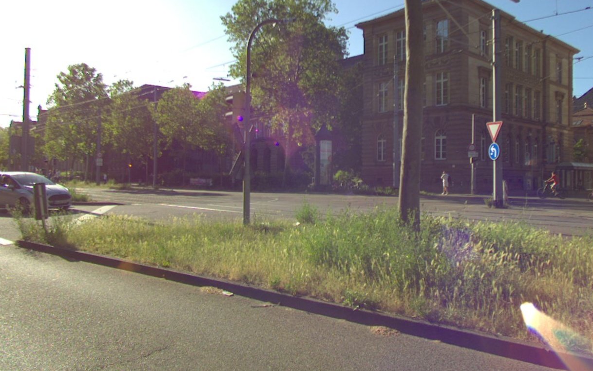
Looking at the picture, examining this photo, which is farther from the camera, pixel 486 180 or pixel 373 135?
pixel 373 135

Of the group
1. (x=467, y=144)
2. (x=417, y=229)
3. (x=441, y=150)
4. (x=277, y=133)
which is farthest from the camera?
(x=277, y=133)

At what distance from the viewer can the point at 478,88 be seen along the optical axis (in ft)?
139

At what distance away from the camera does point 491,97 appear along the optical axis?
44.2 meters

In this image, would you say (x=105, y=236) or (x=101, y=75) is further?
(x=101, y=75)

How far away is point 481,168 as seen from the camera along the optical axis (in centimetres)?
4261

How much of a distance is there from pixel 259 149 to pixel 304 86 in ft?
127

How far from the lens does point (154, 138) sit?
7229 cm

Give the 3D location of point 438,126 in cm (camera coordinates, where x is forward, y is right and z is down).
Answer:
(4197, 1248, -501)

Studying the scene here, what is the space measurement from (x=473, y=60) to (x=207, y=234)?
38.8 m

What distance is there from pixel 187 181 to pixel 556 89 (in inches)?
1703

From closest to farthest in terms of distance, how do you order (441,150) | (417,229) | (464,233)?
(417,229) < (464,233) < (441,150)

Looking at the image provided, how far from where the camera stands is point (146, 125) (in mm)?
60960

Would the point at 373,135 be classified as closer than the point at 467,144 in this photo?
No

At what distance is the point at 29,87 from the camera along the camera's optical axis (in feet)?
80.9

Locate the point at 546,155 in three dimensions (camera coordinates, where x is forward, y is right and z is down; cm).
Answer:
(4516, 2367, -273)

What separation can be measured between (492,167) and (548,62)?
57.5 feet

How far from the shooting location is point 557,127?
176 ft

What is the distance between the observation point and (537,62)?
5175cm

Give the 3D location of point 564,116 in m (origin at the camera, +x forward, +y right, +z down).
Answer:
(55.85, 31.62, -7.84)

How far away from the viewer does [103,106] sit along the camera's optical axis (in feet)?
165

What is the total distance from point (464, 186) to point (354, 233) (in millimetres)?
35822

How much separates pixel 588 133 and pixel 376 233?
79.7 metres
